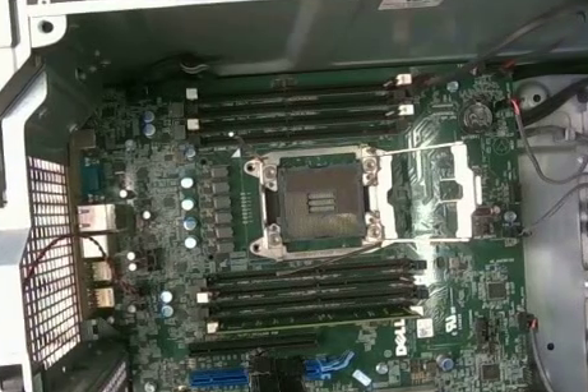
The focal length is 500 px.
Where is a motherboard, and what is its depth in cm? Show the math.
Position in the image: (323, 217)
Edge pixels: (85, 276), (522, 252)
Size in pixels = sqrt((522 - 85)**2 + (276 - 252)**2) = 438 px
Real size ~ 30.5 cm
Depth = focal length * real size / size in pixels = 500 * 30.5 / 438 = 34.8 cm
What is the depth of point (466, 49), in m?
0.321
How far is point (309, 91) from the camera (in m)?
0.348
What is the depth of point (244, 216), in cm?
35.1
